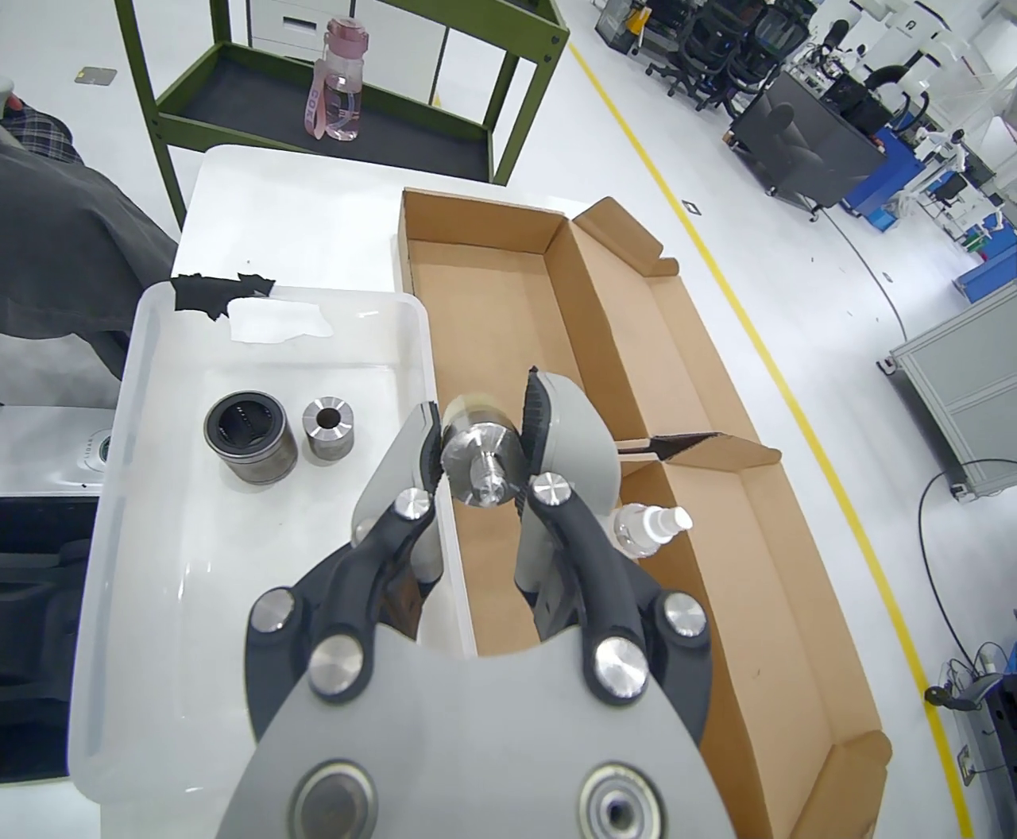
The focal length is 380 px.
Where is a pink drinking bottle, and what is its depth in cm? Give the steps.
Position in the image: (338, 79)
Opposite edges: (312, 76), (362, 81)
Apparent span = sqrt((362 - 312)**2 + (81 - 76)**2) = 50 px
Physical span ~ 9.5 cm
Distance = focal length * physical span / apparent span = 380 * 9.5 / 50 = 72.2 cm
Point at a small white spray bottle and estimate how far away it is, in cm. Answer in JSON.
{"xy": [646, 525], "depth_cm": 26.6}
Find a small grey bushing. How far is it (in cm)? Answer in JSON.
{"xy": [330, 428], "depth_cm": 31.1}
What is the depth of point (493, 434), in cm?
11.0
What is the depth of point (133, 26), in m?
0.48
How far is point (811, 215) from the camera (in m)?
3.01
